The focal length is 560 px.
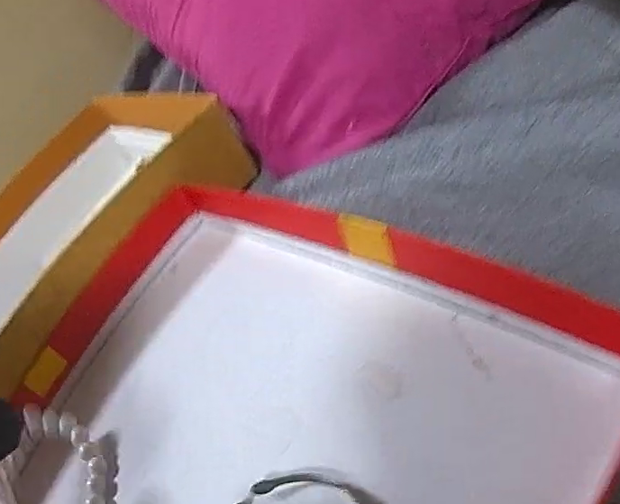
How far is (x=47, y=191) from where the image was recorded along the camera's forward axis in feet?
1.265

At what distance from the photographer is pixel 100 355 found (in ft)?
0.941

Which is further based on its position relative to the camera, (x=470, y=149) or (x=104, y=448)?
(x=470, y=149)

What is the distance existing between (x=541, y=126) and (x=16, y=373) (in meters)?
0.303

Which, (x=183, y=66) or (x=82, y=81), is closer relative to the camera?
(x=183, y=66)

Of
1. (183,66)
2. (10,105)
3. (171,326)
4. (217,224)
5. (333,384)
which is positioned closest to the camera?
(333,384)

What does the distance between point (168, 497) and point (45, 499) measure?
8.7 centimetres

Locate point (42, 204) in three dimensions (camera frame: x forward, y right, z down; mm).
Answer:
(384, -200, -48)

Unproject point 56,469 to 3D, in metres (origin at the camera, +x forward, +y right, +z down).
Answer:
(0.244, -0.133, 0.098)

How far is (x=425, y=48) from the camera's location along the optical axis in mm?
330

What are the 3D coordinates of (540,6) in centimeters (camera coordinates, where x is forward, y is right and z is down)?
(35.3, 15.1, -18.9)

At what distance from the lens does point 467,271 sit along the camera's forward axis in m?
0.187

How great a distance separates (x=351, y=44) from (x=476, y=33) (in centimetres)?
8.9

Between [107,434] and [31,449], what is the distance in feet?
0.209

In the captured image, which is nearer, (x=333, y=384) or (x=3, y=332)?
(x=333, y=384)

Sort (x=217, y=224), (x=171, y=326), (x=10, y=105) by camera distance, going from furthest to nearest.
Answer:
(x=10, y=105), (x=217, y=224), (x=171, y=326)

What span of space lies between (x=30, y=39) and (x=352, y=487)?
0.506m

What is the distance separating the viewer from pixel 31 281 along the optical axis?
0.385 m

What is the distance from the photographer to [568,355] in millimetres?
169

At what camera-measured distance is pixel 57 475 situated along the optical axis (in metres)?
0.242

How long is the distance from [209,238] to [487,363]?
0.178 m

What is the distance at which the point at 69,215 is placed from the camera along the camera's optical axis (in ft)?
1.308

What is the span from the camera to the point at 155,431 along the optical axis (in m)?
0.227
